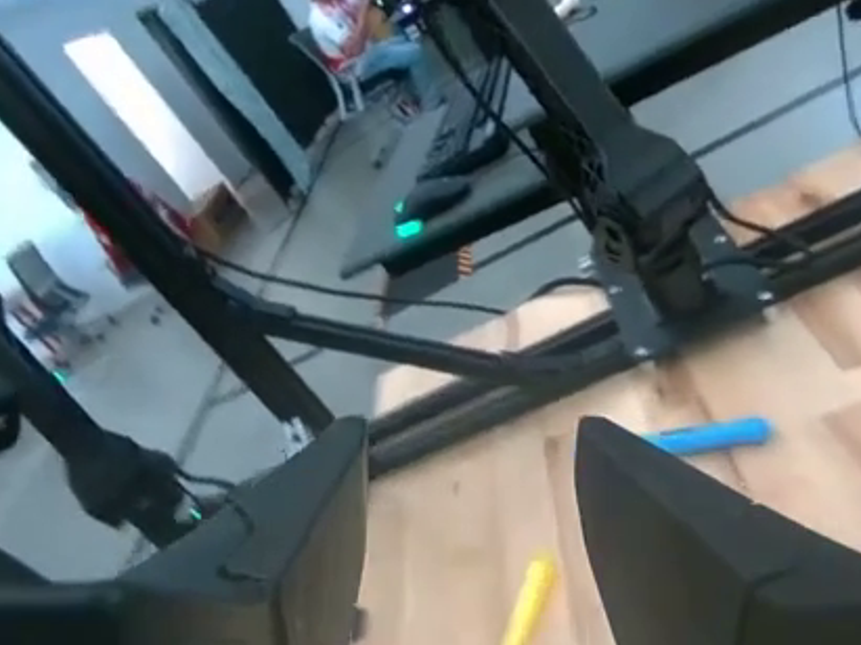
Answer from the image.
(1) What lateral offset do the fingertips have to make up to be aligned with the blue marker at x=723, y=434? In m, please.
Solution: Right: 0.212 m.
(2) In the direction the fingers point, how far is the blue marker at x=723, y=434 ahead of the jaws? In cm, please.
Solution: 33.2 cm.
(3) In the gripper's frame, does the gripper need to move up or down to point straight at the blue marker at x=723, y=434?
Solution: Down.
